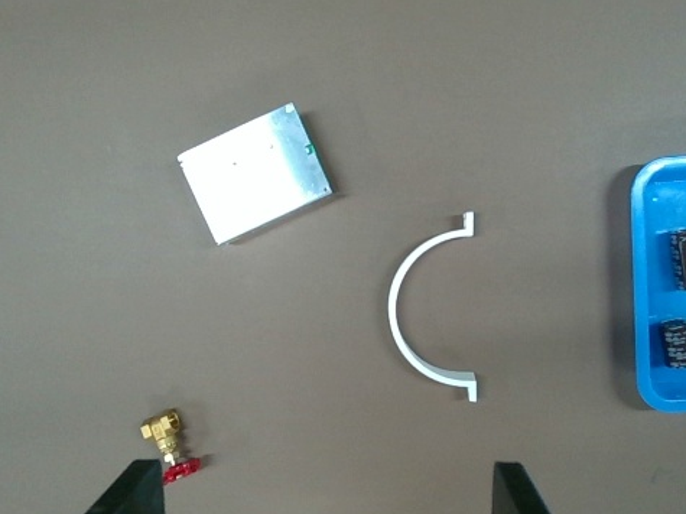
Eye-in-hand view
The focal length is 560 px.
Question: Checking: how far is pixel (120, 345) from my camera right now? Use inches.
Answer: roughly 24.7 in

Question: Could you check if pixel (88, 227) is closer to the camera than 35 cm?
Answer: no

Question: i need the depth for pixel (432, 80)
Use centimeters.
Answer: roughly 59.2 cm

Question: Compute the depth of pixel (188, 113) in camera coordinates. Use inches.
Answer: roughly 24.1 in

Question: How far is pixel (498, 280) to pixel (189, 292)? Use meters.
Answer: roughly 0.337 m

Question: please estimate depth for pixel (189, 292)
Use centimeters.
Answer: roughly 62.1 cm

